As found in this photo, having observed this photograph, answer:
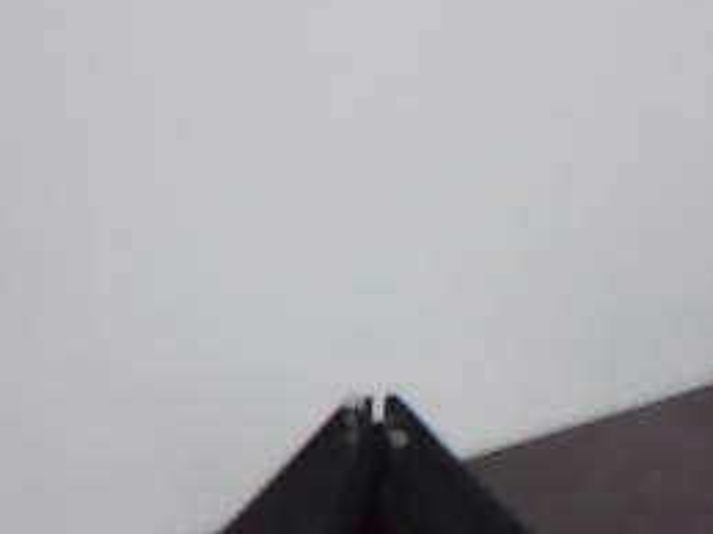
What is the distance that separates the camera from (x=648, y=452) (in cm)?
85.7

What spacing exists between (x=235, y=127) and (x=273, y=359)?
0.162 metres

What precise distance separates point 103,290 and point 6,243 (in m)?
0.069

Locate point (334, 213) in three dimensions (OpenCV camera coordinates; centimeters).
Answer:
(-1.5, -3.7, 84.7)

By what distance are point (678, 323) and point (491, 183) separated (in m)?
0.185

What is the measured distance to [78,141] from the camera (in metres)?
0.807

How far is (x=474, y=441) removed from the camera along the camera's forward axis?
35.86 inches

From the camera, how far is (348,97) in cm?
83.3

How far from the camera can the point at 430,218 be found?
86.0cm

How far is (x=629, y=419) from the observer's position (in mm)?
905

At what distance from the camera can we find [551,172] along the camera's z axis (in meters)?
0.869

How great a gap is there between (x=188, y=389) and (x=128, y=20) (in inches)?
9.85

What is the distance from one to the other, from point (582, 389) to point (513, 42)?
0.856 feet

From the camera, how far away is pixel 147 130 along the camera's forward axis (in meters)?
0.813

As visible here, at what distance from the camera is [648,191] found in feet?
2.906

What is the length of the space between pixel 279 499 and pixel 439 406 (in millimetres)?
797

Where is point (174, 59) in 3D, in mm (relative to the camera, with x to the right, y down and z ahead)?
(-118, -135, 806)

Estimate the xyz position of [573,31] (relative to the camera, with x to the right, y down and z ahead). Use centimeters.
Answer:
(15.0, -16.3, 85.1)
